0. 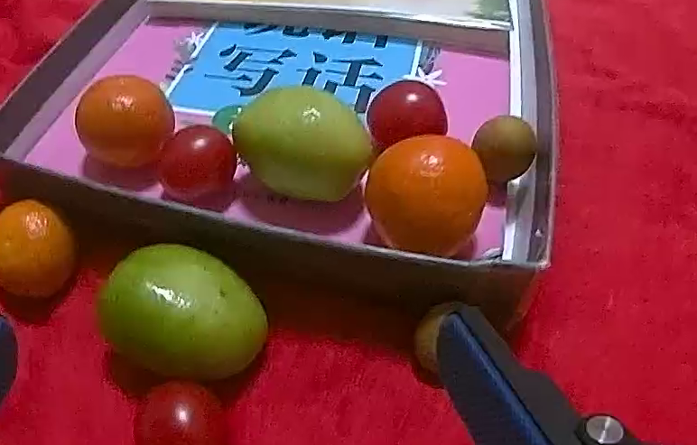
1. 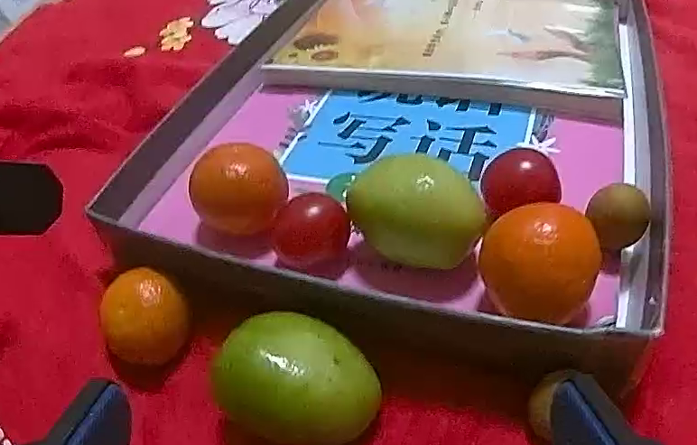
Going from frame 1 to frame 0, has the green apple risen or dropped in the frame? risen
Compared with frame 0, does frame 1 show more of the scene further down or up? up
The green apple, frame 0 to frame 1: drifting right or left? right
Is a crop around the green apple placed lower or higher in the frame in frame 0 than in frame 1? higher
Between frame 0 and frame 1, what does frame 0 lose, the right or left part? left
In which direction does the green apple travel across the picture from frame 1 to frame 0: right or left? left
